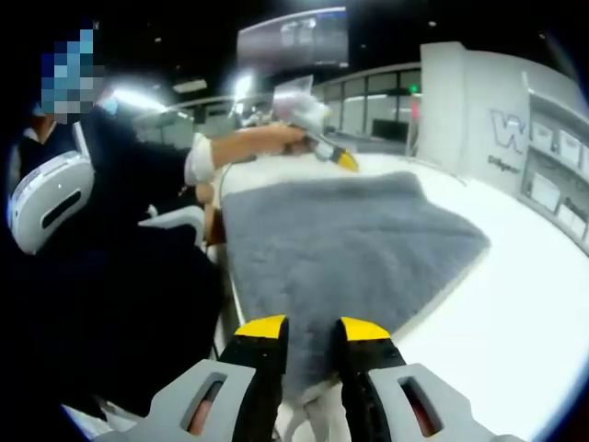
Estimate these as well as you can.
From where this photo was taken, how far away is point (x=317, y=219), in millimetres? About 256 millimetres from the camera.
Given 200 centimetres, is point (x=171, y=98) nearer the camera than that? no
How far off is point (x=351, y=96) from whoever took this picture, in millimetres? I'd estimate 4054 millimetres.
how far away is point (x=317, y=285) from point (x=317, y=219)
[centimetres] 11.7 centimetres or so.
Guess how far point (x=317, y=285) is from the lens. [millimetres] Somewhere near 155 millimetres.
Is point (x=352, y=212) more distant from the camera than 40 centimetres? no
